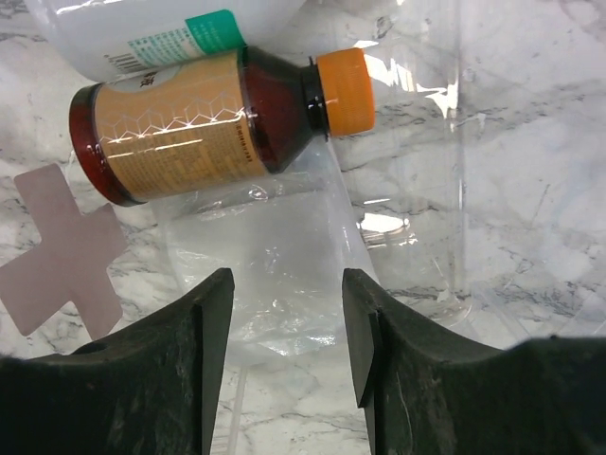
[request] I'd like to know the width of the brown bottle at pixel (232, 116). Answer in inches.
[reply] 1.6 inches.
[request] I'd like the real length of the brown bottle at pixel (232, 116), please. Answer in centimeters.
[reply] 9.8 centimeters.
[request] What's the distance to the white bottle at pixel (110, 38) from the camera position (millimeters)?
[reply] 109 millimeters.
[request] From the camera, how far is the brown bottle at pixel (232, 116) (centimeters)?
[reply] 11.5 centimeters.
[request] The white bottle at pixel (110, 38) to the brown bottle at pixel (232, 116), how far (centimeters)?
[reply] 4.2 centimeters.
